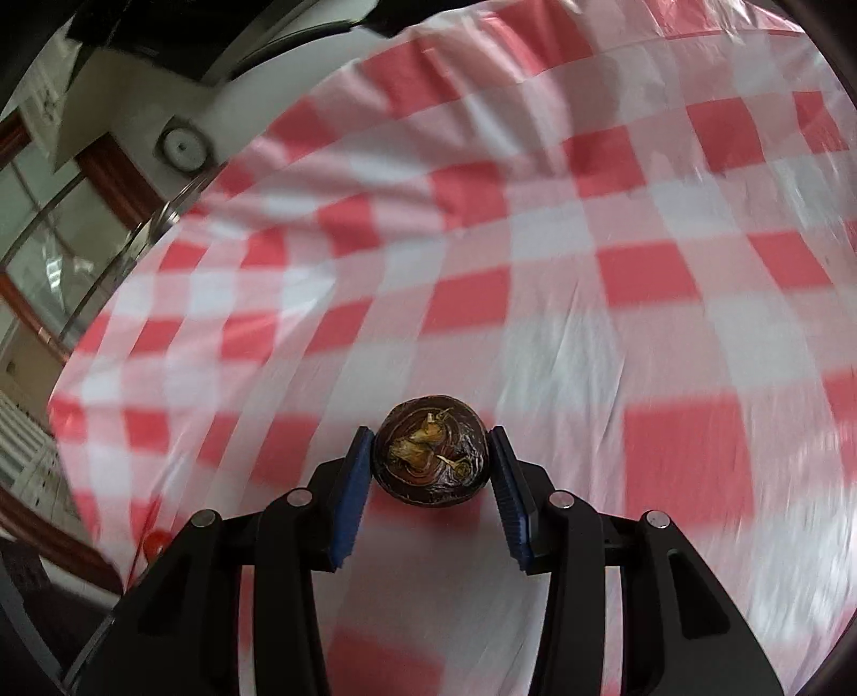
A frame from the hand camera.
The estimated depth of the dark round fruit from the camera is 10 centimetres.
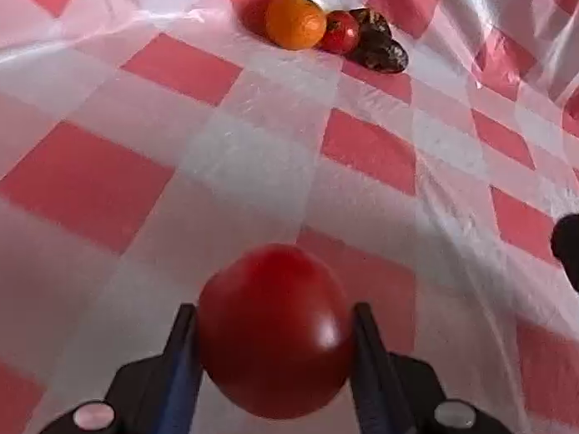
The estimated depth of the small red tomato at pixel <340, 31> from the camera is 35 centimetres.
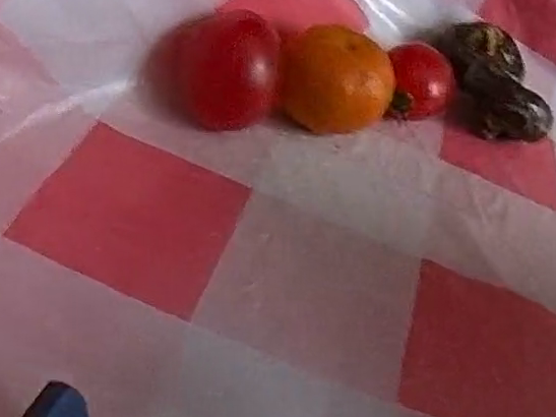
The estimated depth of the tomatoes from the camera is 19 centimetres.
